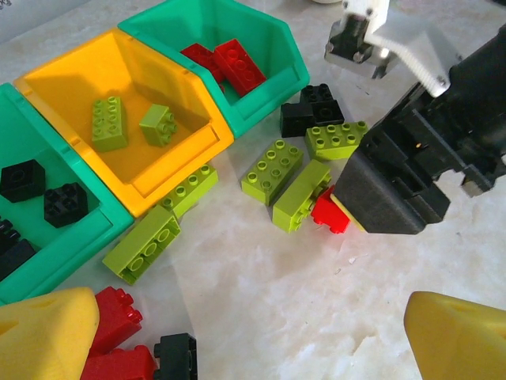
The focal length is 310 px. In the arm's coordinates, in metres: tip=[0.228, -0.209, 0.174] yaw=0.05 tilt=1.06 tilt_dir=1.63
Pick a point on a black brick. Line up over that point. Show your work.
Black brick: pixel (175, 357)
Going straight down, the gripper lands at: (254, 365)
Error right in the picture: about -0.052 m
Error up in the picture: about 0.002 m
Picture right, in the arm's axes = (cos(yaw), sin(yaw)) = (cos(0.05), sin(0.05)) = (0.999, 0.050)
Picture up, in the arm's axes = (-sin(yaw), cos(yaw)) = (-0.050, 0.999)
Move = error right * picture right + error up * picture up = -0.052 * (0.999, 0.050) + 0.002 * (-0.050, 0.999) = (-0.052, -0.001) m
Target = tip + move = (0.228, -0.209) + (-0.052, -0.001) = (0.176, -0.210) m
Length of the move = sqrt((-0.052)^2 + (-0.001)^2) = 0.052 m
Lined up before moving (within 0.02 m)? 0.052 >= 0.02, so no
